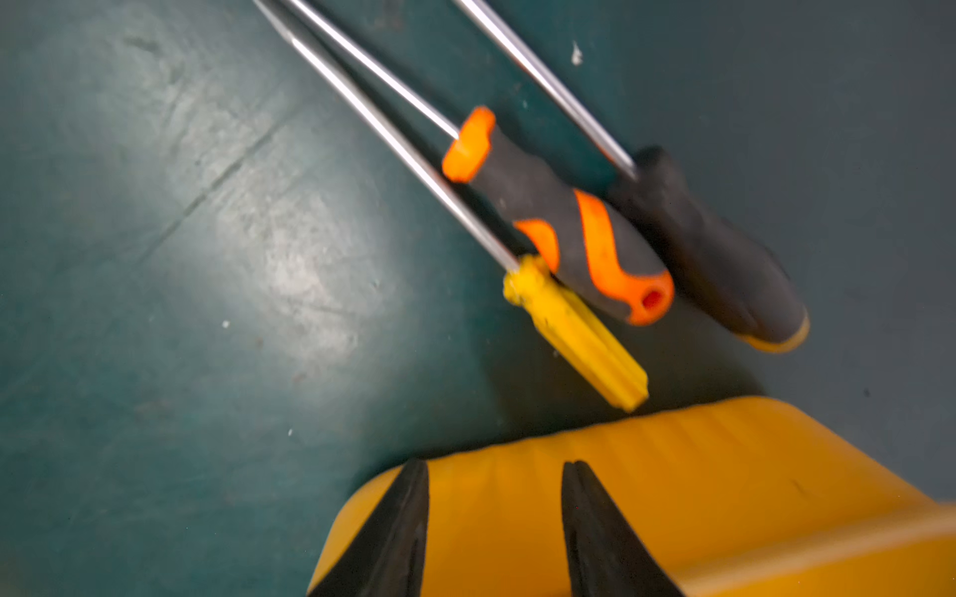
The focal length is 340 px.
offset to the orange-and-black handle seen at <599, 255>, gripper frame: right by 3.0 cm, up by 5.3 cm, forward by 3.1 cm
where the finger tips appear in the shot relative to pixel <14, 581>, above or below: above
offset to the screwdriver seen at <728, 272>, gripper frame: right by 7.7 cm, up by 4.5 cm, forward by 4.1 cm
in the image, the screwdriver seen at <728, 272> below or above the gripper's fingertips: above
